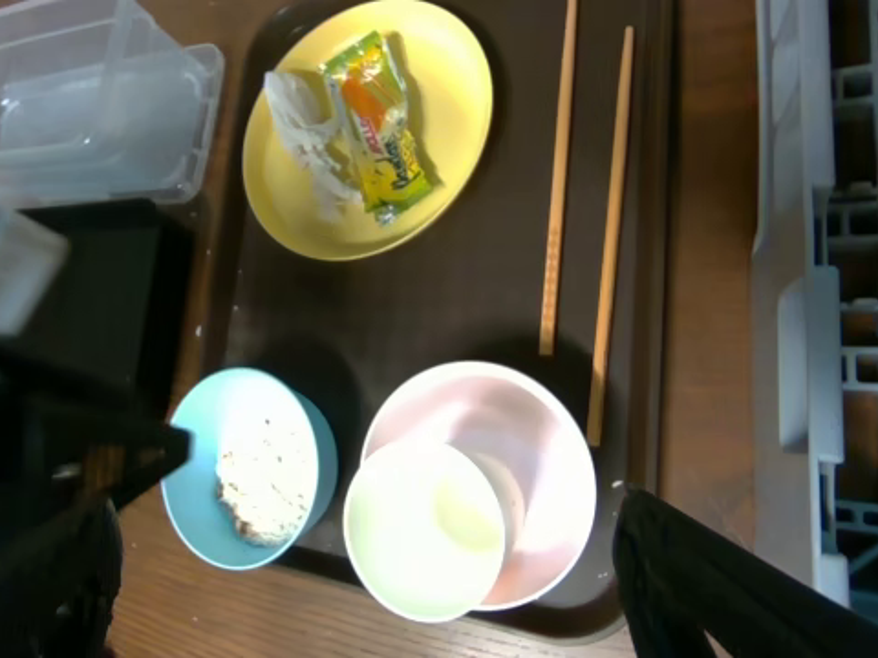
1. If the rice swapped spots with whatever lies at the centre of the frame, would the centre item head right or left?
Left.
2. Which side of the image is free of the rice, left or right?
Right.
